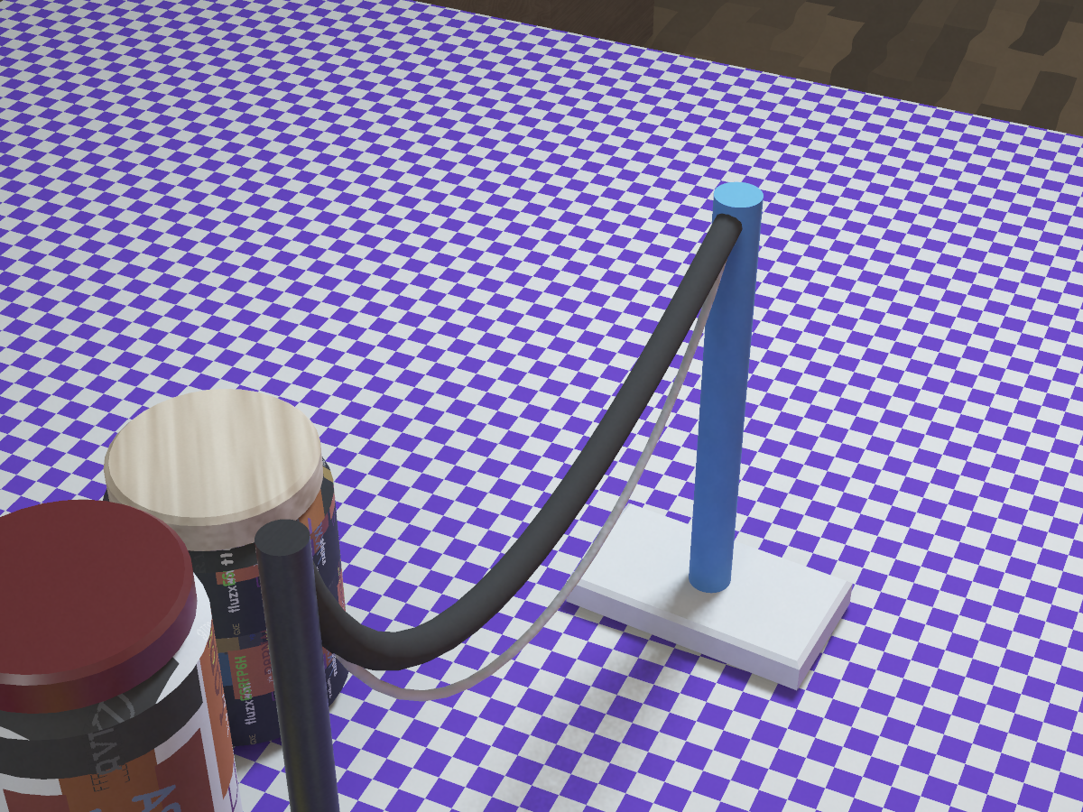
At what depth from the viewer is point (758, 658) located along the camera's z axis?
679 millimetres

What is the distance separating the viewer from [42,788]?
50.4cm

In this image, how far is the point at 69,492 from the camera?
0.77 m

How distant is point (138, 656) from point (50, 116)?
0.62m

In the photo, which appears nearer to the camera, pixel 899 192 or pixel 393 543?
pixel 393 543

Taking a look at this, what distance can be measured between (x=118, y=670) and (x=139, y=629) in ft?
0.04

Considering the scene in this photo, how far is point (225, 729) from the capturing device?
54.9 centimetres

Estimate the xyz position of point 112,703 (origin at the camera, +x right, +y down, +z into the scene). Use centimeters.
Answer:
(-11.8, 8.2, 49.7)

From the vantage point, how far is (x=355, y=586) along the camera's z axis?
2.383 feet

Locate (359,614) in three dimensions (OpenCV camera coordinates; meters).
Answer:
(-0.072, 0.083, 0.714)

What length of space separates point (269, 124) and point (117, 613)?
572 millimetres

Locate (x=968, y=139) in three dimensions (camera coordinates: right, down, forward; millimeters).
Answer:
(240, -150, 1014)

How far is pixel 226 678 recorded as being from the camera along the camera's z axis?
63.1cm

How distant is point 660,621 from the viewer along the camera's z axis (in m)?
0.69

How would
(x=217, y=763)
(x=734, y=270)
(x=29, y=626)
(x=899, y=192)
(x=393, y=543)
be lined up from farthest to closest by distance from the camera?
1. (x=899, y=192)
2. (x=393, y=543)
3. (x=734, y=270)
4. (x=217, y=763)
5. (x=29, y=626)

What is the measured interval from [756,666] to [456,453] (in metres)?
0.18

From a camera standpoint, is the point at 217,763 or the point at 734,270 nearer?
the point at 217,763

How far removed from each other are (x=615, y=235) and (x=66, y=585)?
18.81 inches

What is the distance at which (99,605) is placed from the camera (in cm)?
50.5

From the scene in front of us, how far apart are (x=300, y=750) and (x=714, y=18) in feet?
7.95

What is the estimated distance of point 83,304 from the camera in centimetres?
88.6

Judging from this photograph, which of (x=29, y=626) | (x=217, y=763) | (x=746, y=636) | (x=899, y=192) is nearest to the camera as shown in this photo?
(x=29, y=626)
